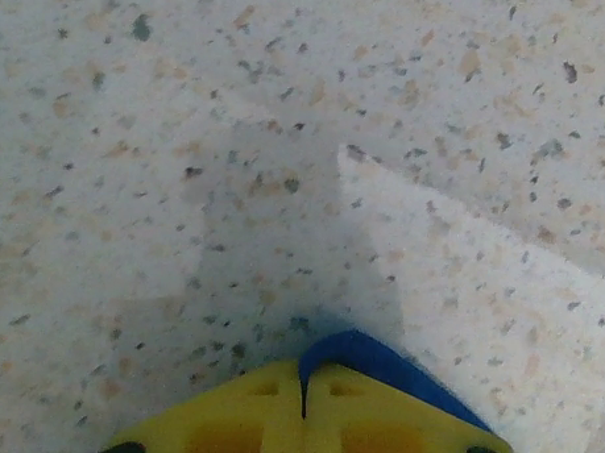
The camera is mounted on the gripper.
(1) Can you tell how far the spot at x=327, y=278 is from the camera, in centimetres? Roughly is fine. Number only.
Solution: 10
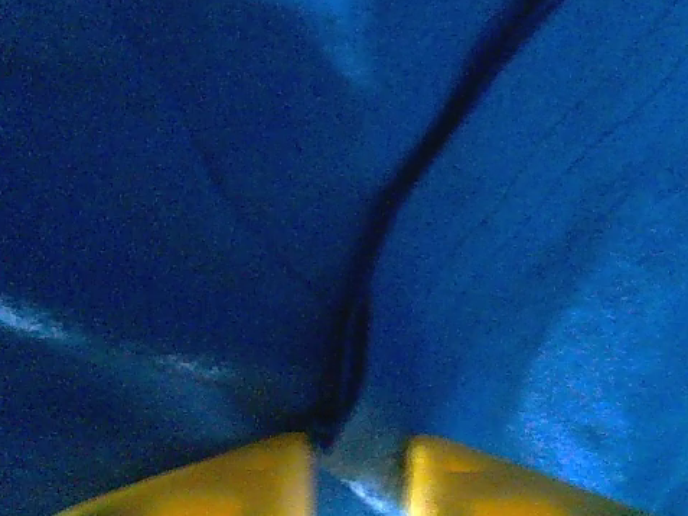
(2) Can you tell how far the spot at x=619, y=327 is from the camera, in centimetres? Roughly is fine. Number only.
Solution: 11
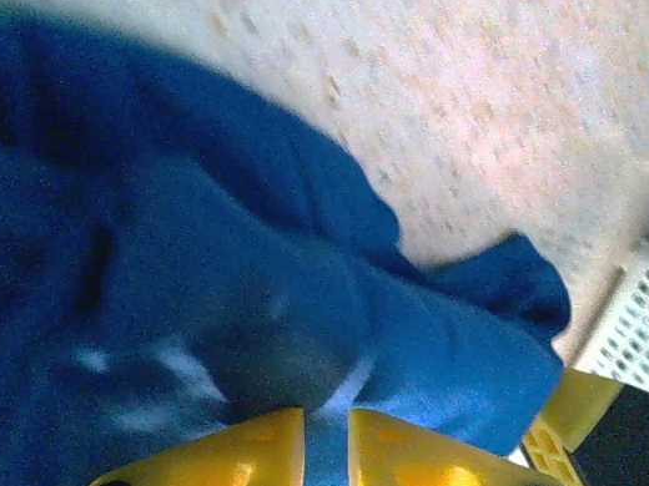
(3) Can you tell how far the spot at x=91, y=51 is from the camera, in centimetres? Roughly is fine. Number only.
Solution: 7
